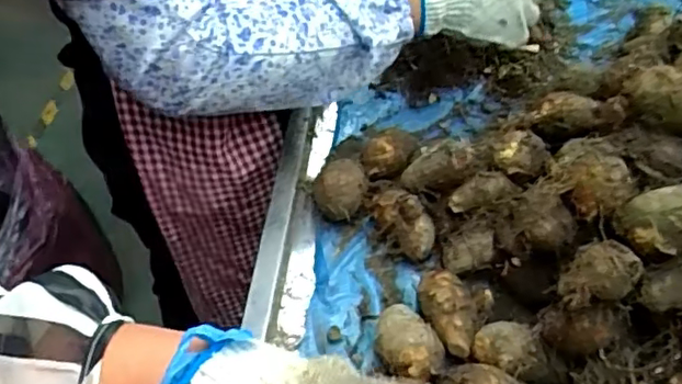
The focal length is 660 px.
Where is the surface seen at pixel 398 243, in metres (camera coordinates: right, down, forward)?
(0.047, 0.041, 0.535)

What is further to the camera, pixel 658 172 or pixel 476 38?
pixel 476 38

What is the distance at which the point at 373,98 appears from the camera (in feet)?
2.252

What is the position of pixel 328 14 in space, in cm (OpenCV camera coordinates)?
(-1.0, -13.8, 51.4)

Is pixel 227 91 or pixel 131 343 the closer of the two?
pixel 131 343

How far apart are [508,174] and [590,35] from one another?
318mm

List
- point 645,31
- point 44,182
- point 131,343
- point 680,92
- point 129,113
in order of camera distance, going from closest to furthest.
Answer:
point 131,343, point 680,92, point 129,113, point 645,31, point 44,182

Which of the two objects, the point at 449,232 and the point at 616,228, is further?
the point at 449,232

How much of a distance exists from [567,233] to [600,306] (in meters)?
0.051

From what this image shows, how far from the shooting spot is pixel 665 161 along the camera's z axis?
0.415m

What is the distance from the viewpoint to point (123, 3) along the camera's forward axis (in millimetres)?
442

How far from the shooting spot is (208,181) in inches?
25.06

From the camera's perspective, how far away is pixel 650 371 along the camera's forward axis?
415 millimetres

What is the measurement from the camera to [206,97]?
49.6 cm

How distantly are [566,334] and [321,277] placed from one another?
0.193 metres

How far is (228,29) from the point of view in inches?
18.79

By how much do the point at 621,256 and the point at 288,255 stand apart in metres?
0.256

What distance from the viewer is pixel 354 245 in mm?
555

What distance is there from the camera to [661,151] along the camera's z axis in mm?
417

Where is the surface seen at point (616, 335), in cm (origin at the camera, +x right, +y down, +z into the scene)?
(17.5, 9.1, 41.9)

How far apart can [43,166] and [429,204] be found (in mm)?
1007

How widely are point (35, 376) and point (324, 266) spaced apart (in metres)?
0.308

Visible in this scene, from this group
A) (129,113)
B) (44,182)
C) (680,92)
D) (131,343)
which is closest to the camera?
(131,343)
